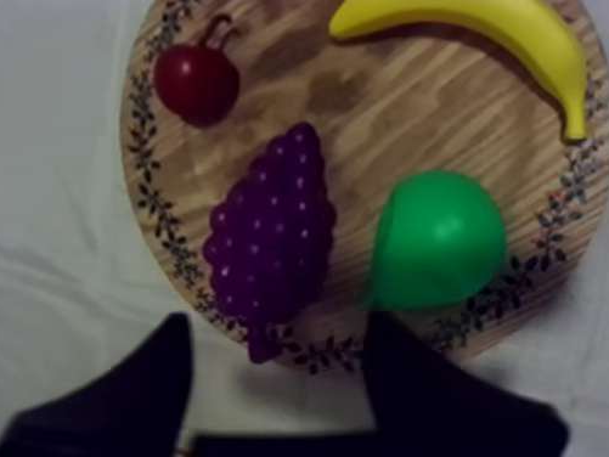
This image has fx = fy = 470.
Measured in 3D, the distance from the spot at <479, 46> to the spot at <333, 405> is 25 centimetres.
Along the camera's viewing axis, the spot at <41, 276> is 39 centimetres out.
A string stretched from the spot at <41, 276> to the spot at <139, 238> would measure 13 centimetres.
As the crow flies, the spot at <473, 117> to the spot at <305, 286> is 14 centimetres.
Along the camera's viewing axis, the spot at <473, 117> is 26 centimetres out.
